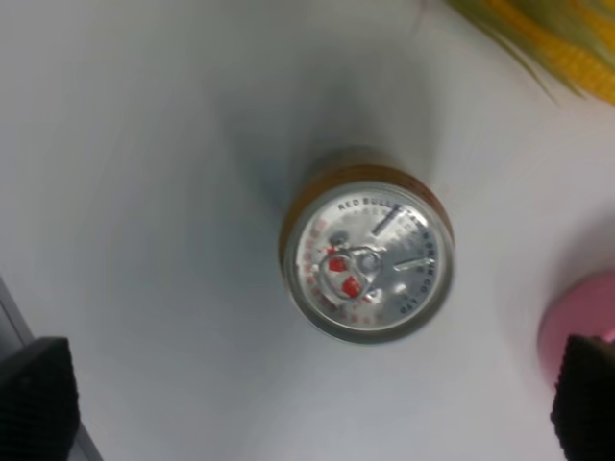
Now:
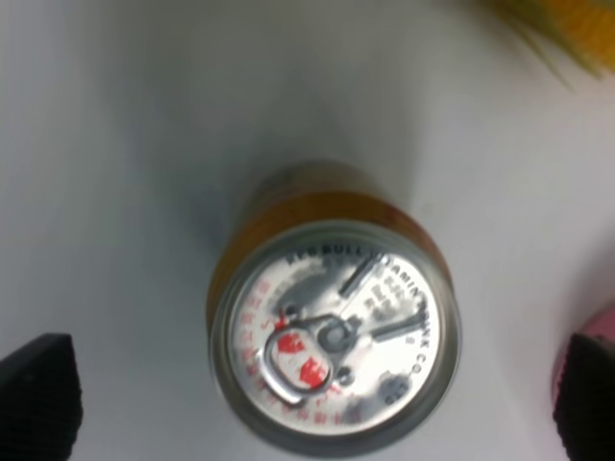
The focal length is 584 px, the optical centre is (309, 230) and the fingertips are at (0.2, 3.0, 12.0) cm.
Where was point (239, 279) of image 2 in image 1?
[306, 217]
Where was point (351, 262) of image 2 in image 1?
[382, 211]
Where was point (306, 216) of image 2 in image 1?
[350, 178]
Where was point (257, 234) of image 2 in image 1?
[318, 188]
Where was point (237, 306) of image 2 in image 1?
[303, 236]
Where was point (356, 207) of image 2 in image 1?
[386, 175]
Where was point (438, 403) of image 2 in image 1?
[437, 312]
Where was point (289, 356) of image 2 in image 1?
[336, 273]
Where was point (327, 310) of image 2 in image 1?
[364, 243]
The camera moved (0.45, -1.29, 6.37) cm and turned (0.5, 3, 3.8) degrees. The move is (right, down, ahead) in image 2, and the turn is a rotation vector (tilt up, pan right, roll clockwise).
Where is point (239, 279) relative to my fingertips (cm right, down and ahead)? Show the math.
Same point in image 1: (306, 217)
Lens distortion: small
With the camera's turn undone = (306, 217) rotated by (-0.5, -3, -3.8) degrees = (275, 223)
Parallax in y = 223 - 279 = -56 px
Pixels from centre = 223 - 230 = -7 px
Depth = (focal length × move down - pixels from centre × move ahead) / parallax = (584 × (-1.29) - (-7) × 6.37) / (-56) = (-753.36 - (-44.59)) / (-56) = -708.77 / (-56) = 12.7 cm
Right of the camera = (x - centre x) × depth / focal length = (239 - 309) × 12.7 / 584 = -1.5 cm
Down from the camera = (y - centre y) × depth / focal length = (279 - 230) × 12.7 / 584 = 1.1 cm
From the fingertips = (right, down, depth) - fingertips = (-1.5, 1.1, 12.7) - (0.2, 3.0, 12.0) = (-1.7, -1.9, 0.7) cm
Is that point where the fingertips would close? maybe
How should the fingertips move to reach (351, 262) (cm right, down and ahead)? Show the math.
Same point in image 1: (382, 211)
Lens distortion: small
With the camera's turn undone = (382, 211) rotated by (-0.5, -3, -3.8) degrees = (350, 212)
Parallax in y = 212 - 262 = -50 px
Pixels from centre = 212 - 230 = -18 px
Depth = (focal length × move down - pixels from centre × move ahead) / parallax = (584 × (-1.29) - (-18) × 6.37) / (-50) = (-753.36 - (-114.66)) / (-50) = -638.7 / (-50) = 12.8 cm
Right of the camera = (x - centre x) × depth / focal length = (351 - 309) × 12.8 / 584 = 0.9 cm
Down from the camera = (y - centre y) × depth / focal length = (262 - 230) × 12.8 / 584 = 0.7 cm
From the fingertips = (right, down, depth) - fingertips = (0.9, 0.7, 12.8) - (0.2, 3.0, 12.0) = (0.7, -2.3, 0.8) cm
Is that point where the fingertips would close? no
